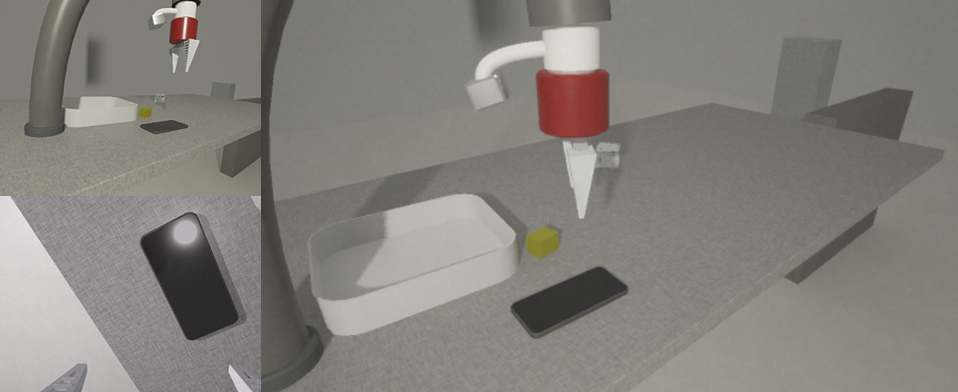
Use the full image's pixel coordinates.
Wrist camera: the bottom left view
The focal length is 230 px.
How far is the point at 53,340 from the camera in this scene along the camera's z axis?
3.963 ft

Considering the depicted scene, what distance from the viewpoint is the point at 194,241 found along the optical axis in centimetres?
25.4

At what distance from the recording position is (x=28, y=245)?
107.1 centimetres

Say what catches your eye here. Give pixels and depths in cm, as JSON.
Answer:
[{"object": "phone", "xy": [189, 276], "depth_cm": 26.6}]

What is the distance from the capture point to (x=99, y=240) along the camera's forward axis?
27.0cm

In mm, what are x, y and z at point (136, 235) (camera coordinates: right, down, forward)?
(7, -68, 265)

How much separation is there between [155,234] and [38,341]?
113.3 centimetres

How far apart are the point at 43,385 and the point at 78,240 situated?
125.0 centimetres

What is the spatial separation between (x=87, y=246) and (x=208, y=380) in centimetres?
24.2

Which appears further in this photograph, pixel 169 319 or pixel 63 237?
pixel 169 319

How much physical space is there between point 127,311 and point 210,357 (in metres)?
0.13

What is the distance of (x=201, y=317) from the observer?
0.28m

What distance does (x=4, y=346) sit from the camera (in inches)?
48.80

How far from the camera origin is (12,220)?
3.427 feet

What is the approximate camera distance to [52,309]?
3.795 ft

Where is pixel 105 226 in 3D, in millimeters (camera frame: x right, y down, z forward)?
(-29, -79, 264)

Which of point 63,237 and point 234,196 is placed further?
point 63,237
